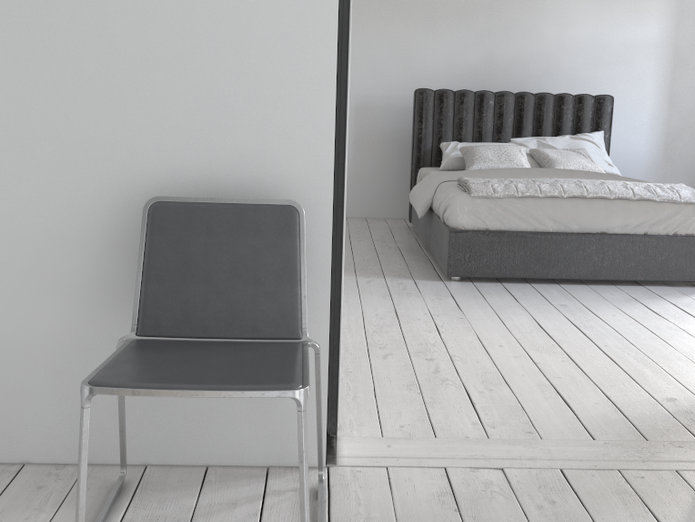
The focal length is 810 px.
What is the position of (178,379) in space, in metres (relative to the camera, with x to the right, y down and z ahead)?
(-0.36, 0.25, 1.75)

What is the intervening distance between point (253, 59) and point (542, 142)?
15.8 ft

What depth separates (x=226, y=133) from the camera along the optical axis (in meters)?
2.19

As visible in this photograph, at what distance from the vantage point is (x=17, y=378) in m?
2.31

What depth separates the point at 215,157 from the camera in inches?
86.7

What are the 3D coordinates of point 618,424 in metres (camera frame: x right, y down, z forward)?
(0.92, 0.56, 2.76)

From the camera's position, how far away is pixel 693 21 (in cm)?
701

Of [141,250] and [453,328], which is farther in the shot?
[453,328]

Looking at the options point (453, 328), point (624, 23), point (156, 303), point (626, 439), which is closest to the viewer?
point (156, 303)

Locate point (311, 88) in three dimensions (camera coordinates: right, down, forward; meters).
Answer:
(-0.10, -0.47, 2.17)

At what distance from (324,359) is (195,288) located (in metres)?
0.45

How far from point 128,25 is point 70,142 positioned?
35 centimetres

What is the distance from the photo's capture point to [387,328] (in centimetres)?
382

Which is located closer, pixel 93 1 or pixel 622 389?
pixel 93 1

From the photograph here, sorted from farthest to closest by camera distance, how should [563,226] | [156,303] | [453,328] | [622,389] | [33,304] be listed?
[563,226] > [453,328] > [622,389] > [33,304] > [156,303]

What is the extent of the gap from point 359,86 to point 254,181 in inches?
198

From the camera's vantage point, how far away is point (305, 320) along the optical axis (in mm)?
2113

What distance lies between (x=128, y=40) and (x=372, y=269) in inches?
124

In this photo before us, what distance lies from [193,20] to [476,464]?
151 centimetres

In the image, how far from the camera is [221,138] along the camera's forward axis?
86.3 inches

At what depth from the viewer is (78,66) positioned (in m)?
2.14

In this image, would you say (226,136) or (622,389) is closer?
(226,136)

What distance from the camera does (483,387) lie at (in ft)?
10.1
